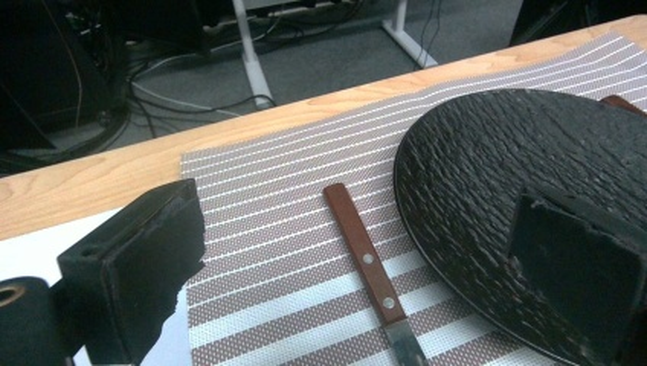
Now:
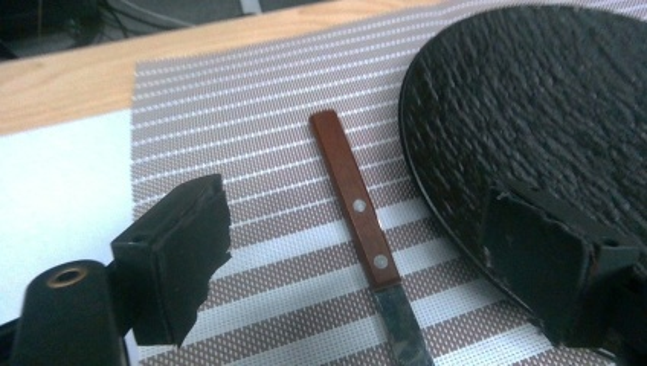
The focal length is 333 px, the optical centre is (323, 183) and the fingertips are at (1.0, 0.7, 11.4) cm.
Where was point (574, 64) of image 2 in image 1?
[533, 134]
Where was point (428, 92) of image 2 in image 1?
[416, 164]
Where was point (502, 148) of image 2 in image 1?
[481, 205]
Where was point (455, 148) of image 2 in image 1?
[441, 208]
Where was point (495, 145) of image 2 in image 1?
[474, 203]
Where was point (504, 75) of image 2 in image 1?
[477, 146]
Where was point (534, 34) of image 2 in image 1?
[498, 112]
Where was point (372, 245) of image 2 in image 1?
[381, 290]
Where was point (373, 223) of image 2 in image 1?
[380, 272]
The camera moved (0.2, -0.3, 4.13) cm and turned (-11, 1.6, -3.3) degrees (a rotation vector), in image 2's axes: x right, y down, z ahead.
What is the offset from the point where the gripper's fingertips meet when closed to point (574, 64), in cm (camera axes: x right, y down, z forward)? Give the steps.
Same point in image 1: (533, 134)
Lens distortion: small
Without the rotation = (533, 134) rotated by (11, -1.6, 3.3) degrees = (534, 80)
Shift in x = 534 - 574 = -40 px
Pixels from centre = 534 - 323 = 211 px
Depth = (focal length * move right - pixels from centre * move ahead) / shift = (333 * 0.2 - 211 * 4.13) / (-40) = (66.6 - 871.43) / (-40) = -804.83 / (-40) = 20.1 cm
Right of the camera ≈ 15.4 cm
Down from the camera ≈ -7.3 cm
From the fingertips = (right, down, depth) - fingertips = (15.4, -7.3, 20.1) - (1.0, 0.7, 11.4) = (14.4, -8.0, 8.7) cm
Would closing now pinch that exact spot? no
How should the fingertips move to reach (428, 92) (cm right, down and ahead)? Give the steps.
Same point in image 1: (416, 164)
Lens distortion: small
Without the rotation = (416, 164) rotated by (11, -1.6, 3.3) degrees = (411, 104)
Shift in x = 411 - 428 = -17 px
Pixels from centre = 411 - 323 = 88 px
Depth = (focal length * move right - pixels from centre * move ahead) / shift = (333 * 0.2 - 88 * 4.13) / (-17) = (66.6 - 363.44) / (-17) = -296.84 / (-17) = 17.5 cm
Right of the camera = (x - centre x) * depth / focal length = (428 - 323) * 17.5 / 333 = 5.5 cm
Down from the camera = (y - centre y) * depth / focal length = (92 - 183) * 17.5 / 333 = -4.8 cm
From the fingertips = (right, down, depth) - fingertips = (5.5, -4.8, 17.5) - (1.0, 0.7, 11.4) = (4.5, -5.5, 6.1) cm
Would closing now pinch that exact spot? no
